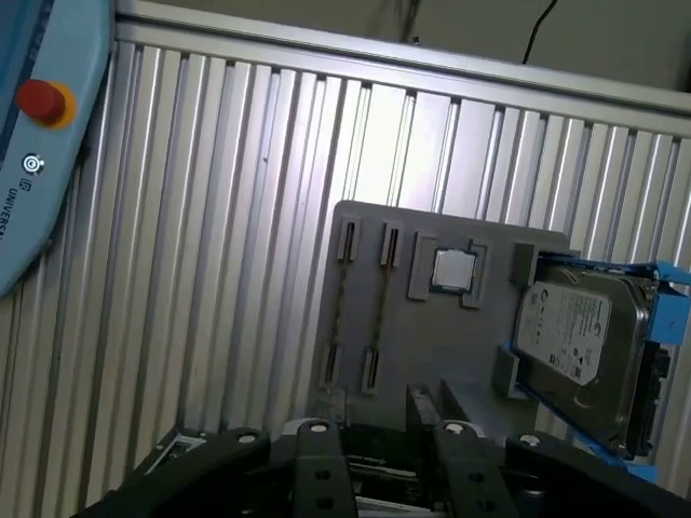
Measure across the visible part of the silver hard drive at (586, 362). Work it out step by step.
True span ~ 9.6 cm
Edge pixels: (577, 422), (601, 272)
Span in the image = sqrt((601 - 577)**2 + (422 - 272)**2) = 152 px
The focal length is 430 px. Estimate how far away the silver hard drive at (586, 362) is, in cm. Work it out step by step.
Distance from the camera = focal length * true span / span in the image = 430 * 9.6 / 152 = 27.2 cm
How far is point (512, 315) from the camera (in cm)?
37.2
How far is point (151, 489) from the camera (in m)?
0.08
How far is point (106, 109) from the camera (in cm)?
36.5
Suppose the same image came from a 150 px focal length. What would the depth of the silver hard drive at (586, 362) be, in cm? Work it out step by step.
Distance from the camera = focal length * true span / span in the image = 150 * 9.6 / 152 = 9.5 cm
